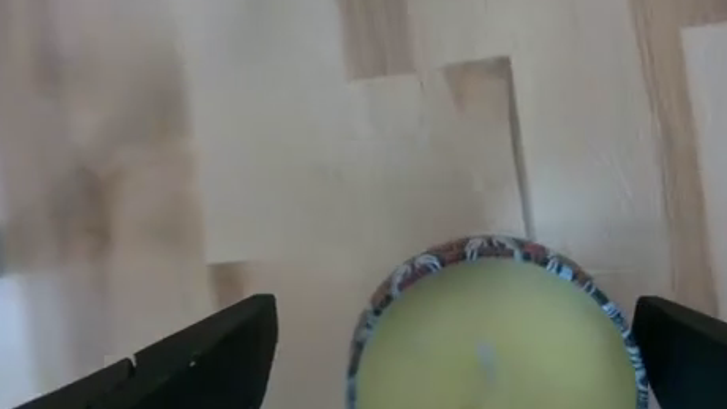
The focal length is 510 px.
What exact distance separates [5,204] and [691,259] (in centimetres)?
21.2

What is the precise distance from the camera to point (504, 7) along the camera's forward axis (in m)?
0.148

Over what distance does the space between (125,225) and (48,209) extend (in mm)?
26

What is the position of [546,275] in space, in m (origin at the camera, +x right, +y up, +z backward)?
(0.037, -0.014, -0.099)

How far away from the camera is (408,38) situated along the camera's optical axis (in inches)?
6.01

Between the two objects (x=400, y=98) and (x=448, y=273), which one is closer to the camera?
(x=448, y=273)

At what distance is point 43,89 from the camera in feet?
0.563

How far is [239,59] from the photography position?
0.529 feet

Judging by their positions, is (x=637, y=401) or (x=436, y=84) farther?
(x=436, y=84)

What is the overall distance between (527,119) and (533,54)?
19mm

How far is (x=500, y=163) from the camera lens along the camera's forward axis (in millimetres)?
148

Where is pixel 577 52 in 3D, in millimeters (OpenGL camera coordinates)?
(62, 44, -144)

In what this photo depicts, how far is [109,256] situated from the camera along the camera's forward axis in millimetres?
168

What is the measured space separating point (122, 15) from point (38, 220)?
0.070m

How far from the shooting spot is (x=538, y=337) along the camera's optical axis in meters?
0.099

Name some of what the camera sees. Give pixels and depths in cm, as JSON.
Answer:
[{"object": "candle tin", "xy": [497, 368], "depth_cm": 10.0}]

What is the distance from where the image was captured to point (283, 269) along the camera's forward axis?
0.519 feet
